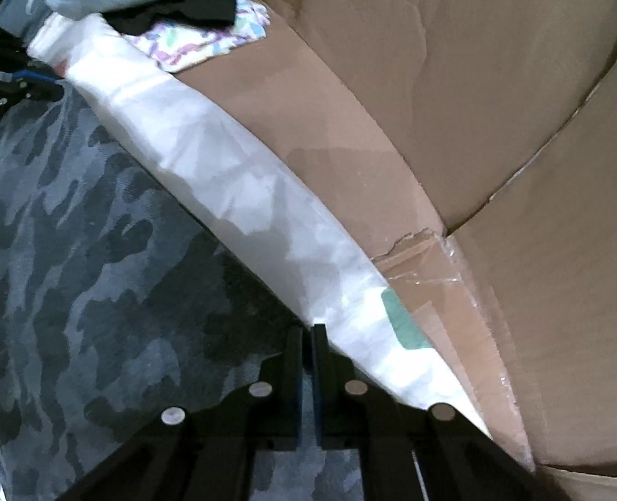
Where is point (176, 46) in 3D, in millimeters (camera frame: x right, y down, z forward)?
(-125, -198, 198)

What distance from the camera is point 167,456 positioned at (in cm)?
4.8

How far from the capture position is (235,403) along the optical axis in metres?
0.071

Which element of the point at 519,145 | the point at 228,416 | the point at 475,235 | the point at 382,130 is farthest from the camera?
the point at 382,130

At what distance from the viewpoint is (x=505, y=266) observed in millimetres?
152

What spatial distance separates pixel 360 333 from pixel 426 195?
11.9 cm

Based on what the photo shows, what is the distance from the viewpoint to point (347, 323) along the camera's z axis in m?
0.141

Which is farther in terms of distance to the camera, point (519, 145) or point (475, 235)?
point (475, 235)

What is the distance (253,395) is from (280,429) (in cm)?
1.4

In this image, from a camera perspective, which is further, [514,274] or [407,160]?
[407,160]

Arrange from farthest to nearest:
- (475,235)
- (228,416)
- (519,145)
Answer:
1. (475,235)
2. (519,145)
3. (228,416)

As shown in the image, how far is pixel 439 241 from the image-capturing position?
0.598 feet

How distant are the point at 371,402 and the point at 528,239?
0.450 ft

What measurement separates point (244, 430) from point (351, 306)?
3.73 inches

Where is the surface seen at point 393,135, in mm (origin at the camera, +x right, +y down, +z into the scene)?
(70, -95, 213)

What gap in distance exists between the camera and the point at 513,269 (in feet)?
0.482

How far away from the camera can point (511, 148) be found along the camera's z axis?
0.122 meters

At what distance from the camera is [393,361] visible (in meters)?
0.137

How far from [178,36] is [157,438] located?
1.023 feet

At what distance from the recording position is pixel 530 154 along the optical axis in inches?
4.41

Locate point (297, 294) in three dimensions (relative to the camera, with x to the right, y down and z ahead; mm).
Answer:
(-5, 22, 143)

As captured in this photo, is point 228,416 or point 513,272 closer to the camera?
point 228,416
